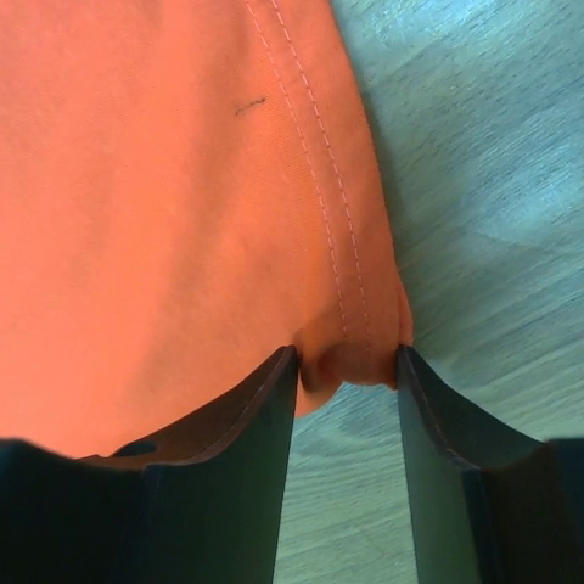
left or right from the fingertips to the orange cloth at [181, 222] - left
